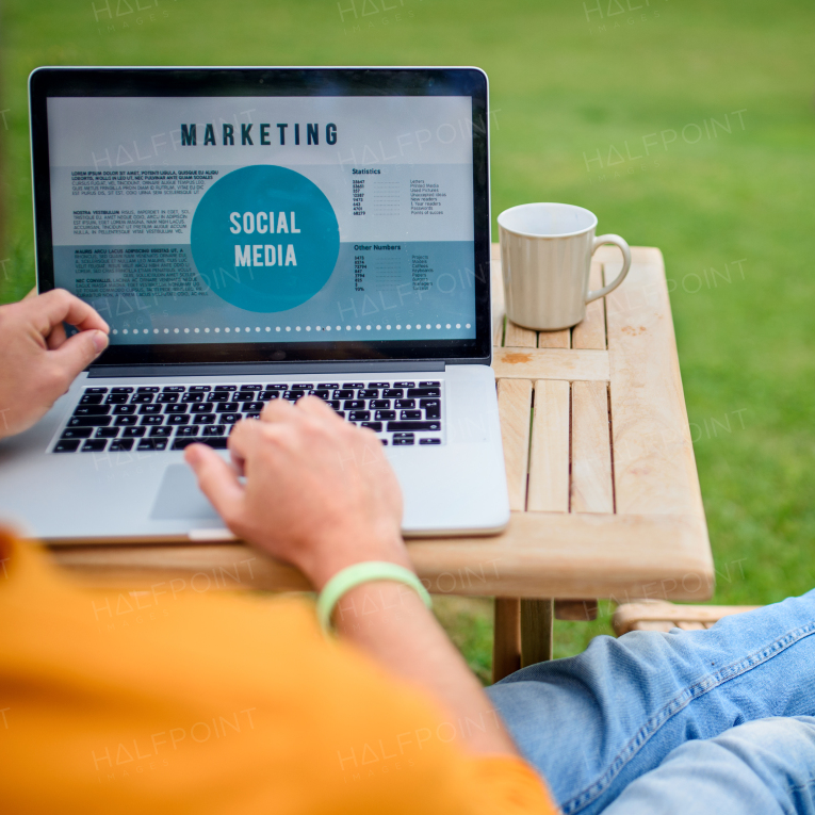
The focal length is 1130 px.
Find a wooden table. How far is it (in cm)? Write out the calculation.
Position in the image: (557, 481)
Opposite edges: (94, 585), (688, 426)
Size in the image = sqrt((688 - 94)^2 + (585 - 426)^2) = 615 px
Physical size ≈ 41.2 cm
Distance = focal length * physical size / size in the image = 1130 * 41.2 / 615 = 75.7 cm
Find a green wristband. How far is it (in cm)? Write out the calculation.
Position in the image: (362, 577)
Opposite edges: (316, 600), (414, 573)
Size in the image = sqrt((414 - 316)^2 + (600 - 573)^2) = 102 px
Physical size ≈ 5.6 cm
Distance = focal length * physical size / size in the image = 1130 * 5.6 / 102 = 62.0 cm
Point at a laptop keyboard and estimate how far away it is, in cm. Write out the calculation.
Position in the image: (239, 403)
Opposite edges: (66, 422), (443, 401)
Size in the image = sqrt((443 - 66)^2 + (422 - 401)^2) = 378 px
Physical size ≈ 26.5 cm
Distance = focal length * physical size / size in the image = 1130 * 26.5 / 378 = 79.2 cm
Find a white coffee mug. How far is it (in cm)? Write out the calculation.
Position in the image: (552, 262)
Opposite edges: (547, 329), (556, 202)
Size in the image = sqrt((556 - 547)^2 + (329 - 202)^2) = 127 px
Physical size ≈ 10.5 cm
Distance = focal length * physical size / size in the image = 1130 * 10.5 / 127 = 93.4 cm
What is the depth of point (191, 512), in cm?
69.5
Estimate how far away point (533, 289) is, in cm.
92.5
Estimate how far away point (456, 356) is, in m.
0.87
